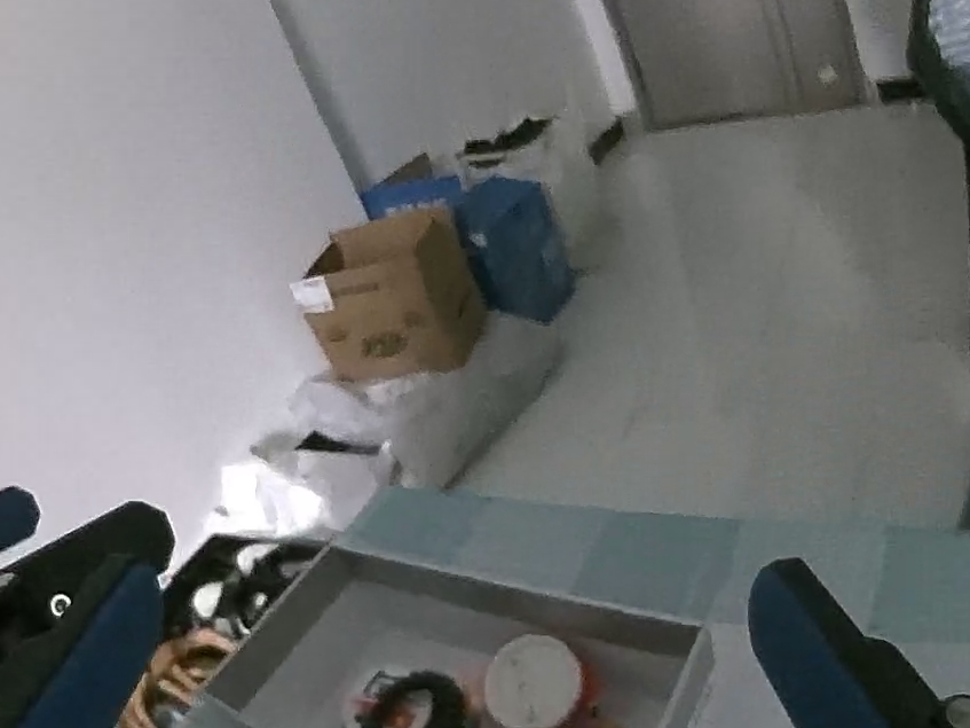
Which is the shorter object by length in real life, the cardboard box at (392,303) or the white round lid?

The white round lid

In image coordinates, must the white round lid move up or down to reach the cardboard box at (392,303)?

Up

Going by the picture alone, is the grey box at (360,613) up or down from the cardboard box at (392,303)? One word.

Down

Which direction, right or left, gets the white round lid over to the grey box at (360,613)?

Left

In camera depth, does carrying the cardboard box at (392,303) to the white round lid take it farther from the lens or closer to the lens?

Closer

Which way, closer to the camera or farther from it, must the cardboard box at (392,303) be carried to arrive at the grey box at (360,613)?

Closer

